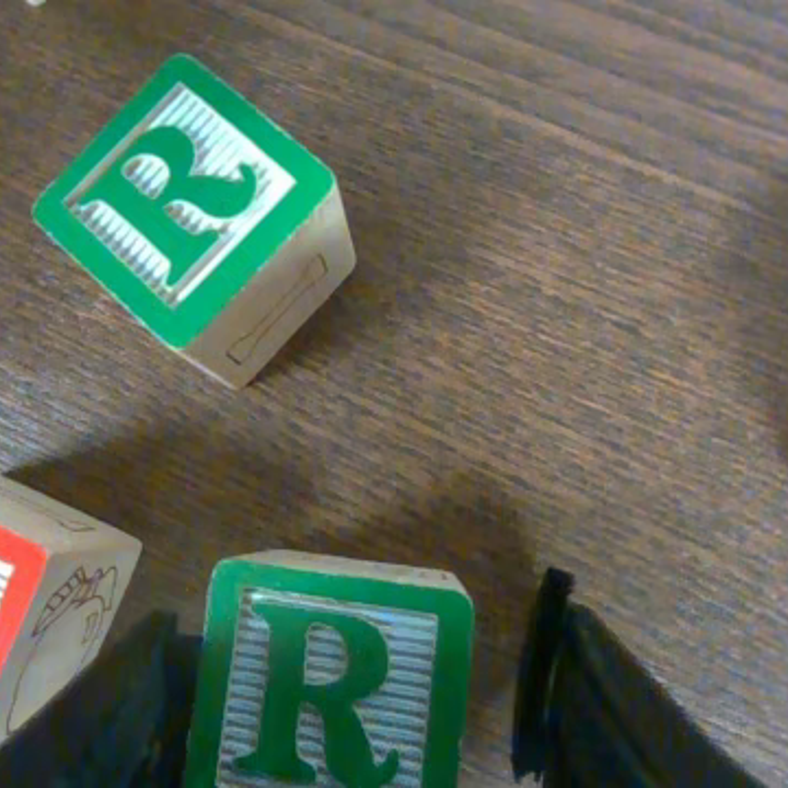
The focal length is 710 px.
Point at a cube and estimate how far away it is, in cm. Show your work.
Pixel: (191, 209)
Opposite edges: (127, 307), (286, 135)
Size in pixels = sqrt((286 - 127)**2 + (307 - 135)**2) = 234 px
Physical size ~ 3.0 cm
Distance = focal length * physical size / size in pixels = 710 * 3.0 / 234 = 9.1 cm
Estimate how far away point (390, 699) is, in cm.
7.8
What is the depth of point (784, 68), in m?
0.11
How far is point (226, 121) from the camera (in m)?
0.09
